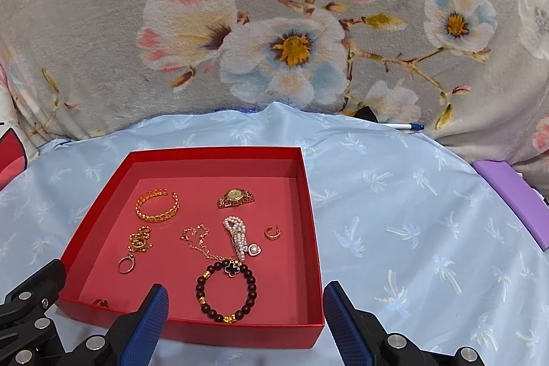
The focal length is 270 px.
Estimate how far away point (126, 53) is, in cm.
37.7
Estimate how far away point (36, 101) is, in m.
0.427
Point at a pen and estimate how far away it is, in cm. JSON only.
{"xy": [404, 125], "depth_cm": 45.1}
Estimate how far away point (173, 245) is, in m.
0.294
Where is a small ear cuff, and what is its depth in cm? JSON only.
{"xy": [273, 231], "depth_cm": 30.2}
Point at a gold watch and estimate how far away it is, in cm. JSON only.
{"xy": [236, 197], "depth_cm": 32.7}
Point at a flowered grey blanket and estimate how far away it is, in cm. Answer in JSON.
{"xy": [245, 14], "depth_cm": 32.9}
